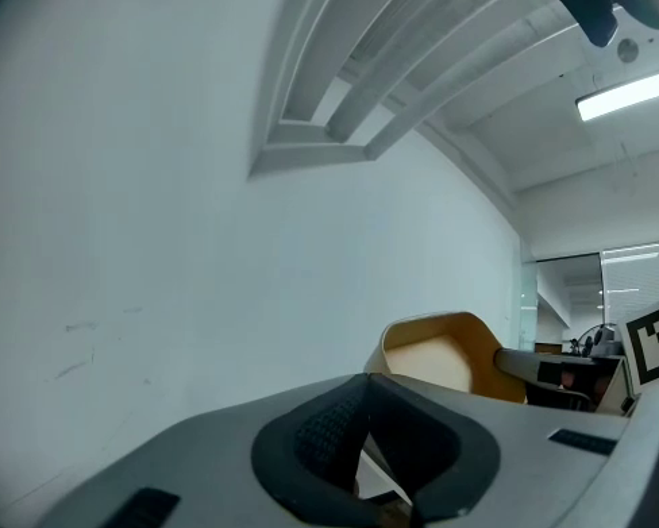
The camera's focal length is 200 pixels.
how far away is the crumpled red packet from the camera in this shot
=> I can't tell, because I don't see any crumpled red packet.
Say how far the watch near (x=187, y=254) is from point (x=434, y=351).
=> There isn't a watch in this view.
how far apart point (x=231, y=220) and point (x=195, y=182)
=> I get 23.0 centimetres.
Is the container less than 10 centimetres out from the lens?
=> Nope
